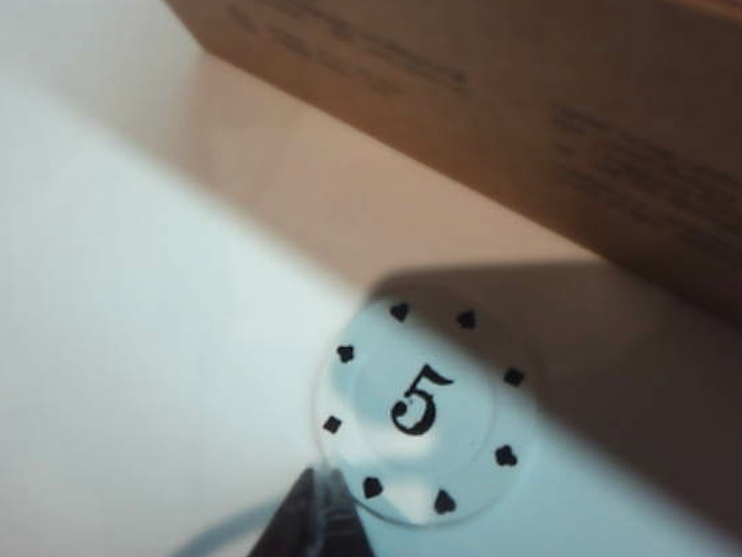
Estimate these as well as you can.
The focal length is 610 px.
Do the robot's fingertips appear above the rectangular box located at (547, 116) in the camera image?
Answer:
no
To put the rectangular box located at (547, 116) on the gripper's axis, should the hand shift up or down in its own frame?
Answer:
up
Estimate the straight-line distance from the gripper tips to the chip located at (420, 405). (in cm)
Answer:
2.0 centimeters
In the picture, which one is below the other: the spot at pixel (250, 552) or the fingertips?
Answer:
the spot at pixel (250, 552)
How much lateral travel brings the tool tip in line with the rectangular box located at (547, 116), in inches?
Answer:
right by 1.1 inches
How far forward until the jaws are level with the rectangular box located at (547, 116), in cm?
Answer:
0.8 centimeters
